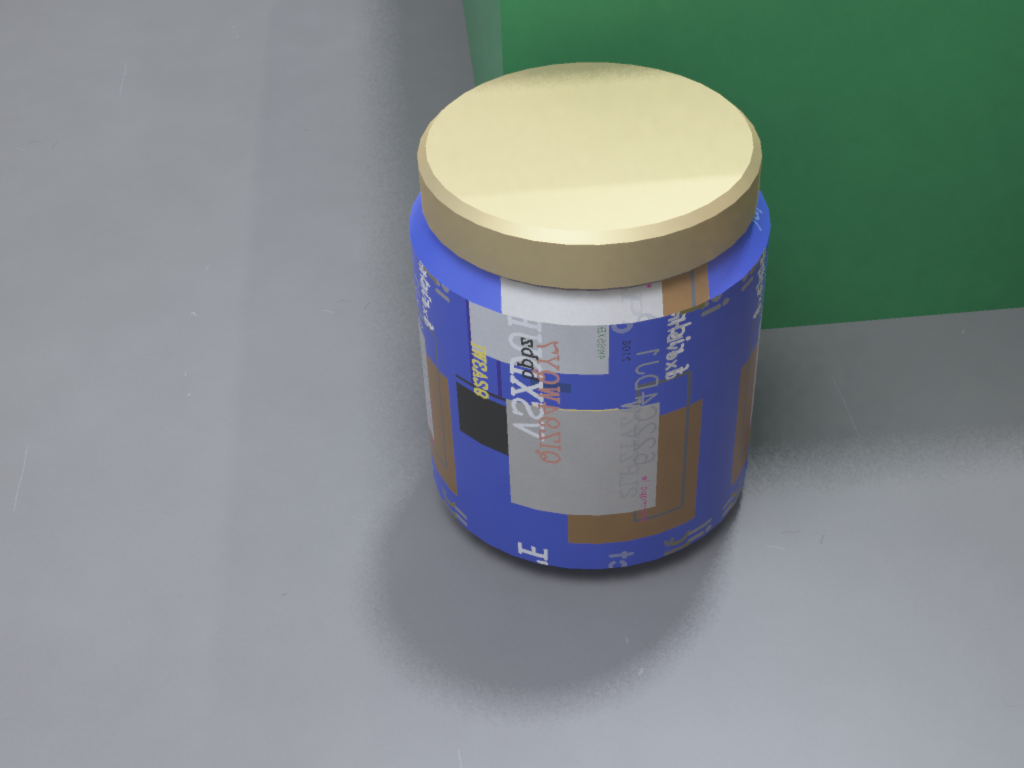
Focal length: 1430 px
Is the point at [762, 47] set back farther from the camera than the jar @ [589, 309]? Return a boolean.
true
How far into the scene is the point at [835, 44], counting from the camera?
roughly 36.5 centimeters
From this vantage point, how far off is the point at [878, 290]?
roughly 41.7 centimeters
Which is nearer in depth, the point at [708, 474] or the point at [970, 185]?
the point at [708, 474]
